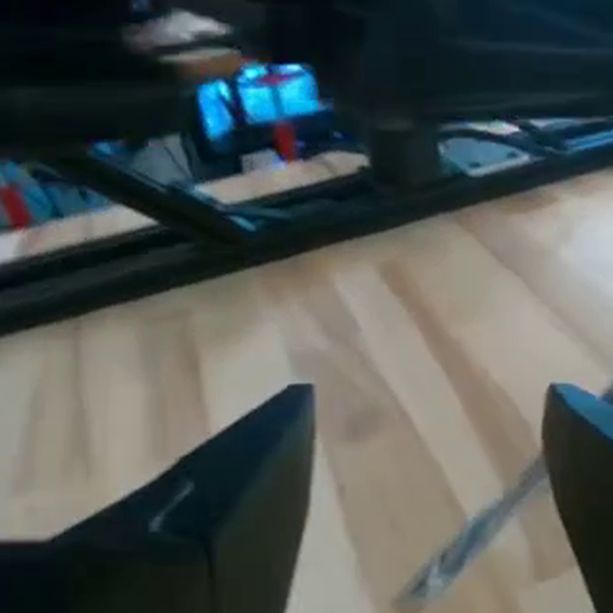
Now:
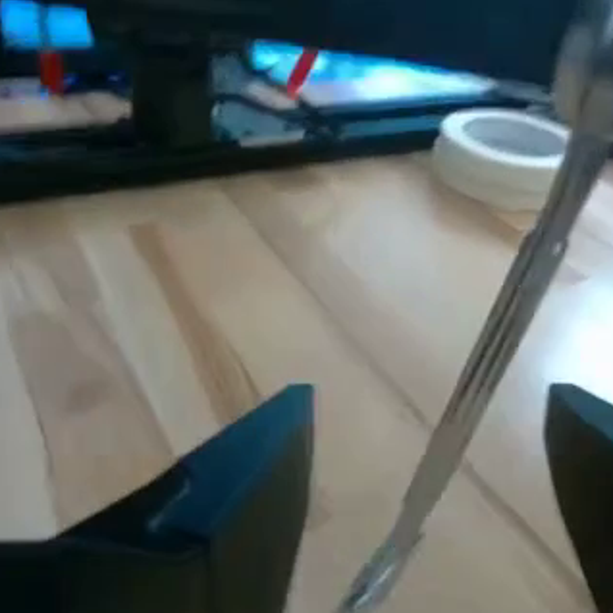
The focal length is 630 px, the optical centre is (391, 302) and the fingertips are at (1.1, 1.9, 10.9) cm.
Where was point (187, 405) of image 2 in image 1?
[452, 427]
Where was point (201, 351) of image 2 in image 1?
[456, 373]
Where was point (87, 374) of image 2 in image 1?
[359, 404]
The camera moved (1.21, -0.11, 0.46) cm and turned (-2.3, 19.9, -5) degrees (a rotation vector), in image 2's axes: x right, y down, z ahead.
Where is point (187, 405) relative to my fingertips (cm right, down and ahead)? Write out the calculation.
Same point in image 1: (452, 427)
Lens distortion: small
Without the rotation = (452, 427) rotated by (2.3, -19.9, 5) degrees = (220, 399)
Parallax in x = 220 − 187 = 33 px
Pixels from centre = 220 − 391 = -171 px
Depth = (focal length × move right − pixels from centre × move ahead) ÷ parallax = (630 × 1.21 − (-171) × 0.46) ÷ 33 = (762.3 − (-78.66)) ÷ 33 = 840.96 ÷ 33 = 25.5 cm
Right of the camera = (x − centre x) × depth ÷ focal length = (187 − 391) × 25.5 ÷ 630 = -8.3 cm
Down from the camera = (y − centre y) × depth ÷ focal length = (405 − 302) × 25.5 ÷ 630 = 4.2 cm
From the fingertips = (right, down, depth) − fingertips = (-8.3, 4.2, 25.5) − (1.1, 1.9, 10.9) = (-9.4, 2.3, 14.6) cm
Is that point where the fingertips would close? no
